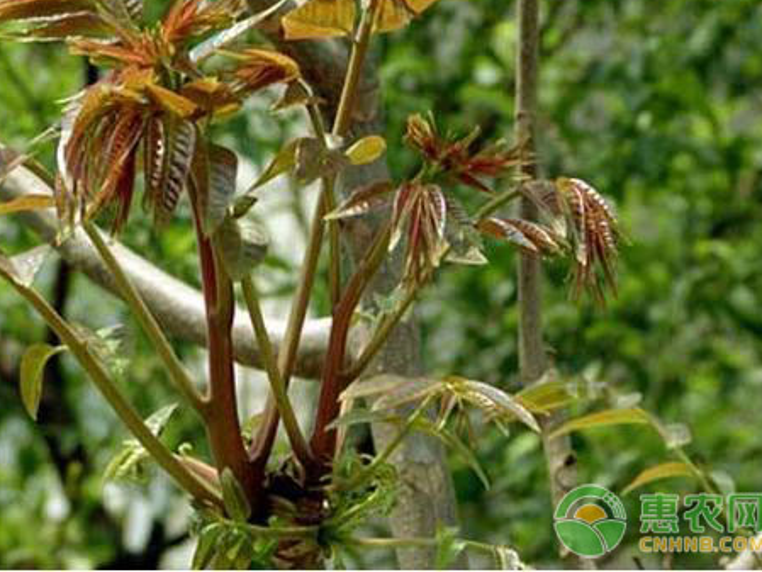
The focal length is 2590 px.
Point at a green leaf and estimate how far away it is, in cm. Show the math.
Position in the image: (606, 420)
Edges: (552, 433), (649, 414)
Size in pixels = √((649 - 552)² + (433 - 414)²) = 99 px
Physical size ≈ 4.4 cm
Distance = focal length · physical size / size in pixels = 2590 · 4.4 / 99 = 115.1 cm
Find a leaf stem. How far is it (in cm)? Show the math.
Position in the image: (316, 238)
Edges: (262, 462), (374, 0)
Size in pixels = √((374 - 262)² + (462 - 0)²) = 475 px
Physical size ≈ 18.6 cm
Distance = focal length · physical size / size in pixels = 2590 · 18.6 / 475 = 101.4 cm
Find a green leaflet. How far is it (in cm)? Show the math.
Position in the image: (34, 374)
Edges: (28, 413), (41, 343)
Size in pixels = √((41 - 28)² + (413 - 343)²) = 71 px
Physical size ≈ 2.8 cm
Distance = focal length · physical size / size in pixels = 2590 · 2.8 / 71 = 102.1 cm
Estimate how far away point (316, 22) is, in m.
0.99
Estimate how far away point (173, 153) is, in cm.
90.0
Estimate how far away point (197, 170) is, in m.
0.92
